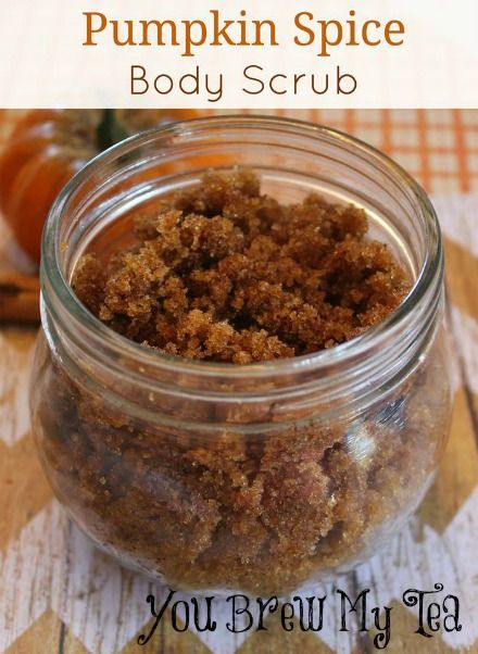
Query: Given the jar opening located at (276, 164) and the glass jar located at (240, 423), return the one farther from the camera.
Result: the jar opening
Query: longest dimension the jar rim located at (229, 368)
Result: approximately 8.1 centimetres
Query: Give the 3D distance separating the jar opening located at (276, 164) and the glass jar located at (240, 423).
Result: approximately 8.7 centimetres
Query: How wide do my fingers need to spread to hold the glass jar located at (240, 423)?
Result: approximately 9.8 centimetres
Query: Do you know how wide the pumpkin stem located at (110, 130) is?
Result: approximately 1.0 centimetres
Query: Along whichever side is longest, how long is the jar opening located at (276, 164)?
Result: approximately 9.0 centimetres
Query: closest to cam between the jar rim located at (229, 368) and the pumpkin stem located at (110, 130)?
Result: the jar rim
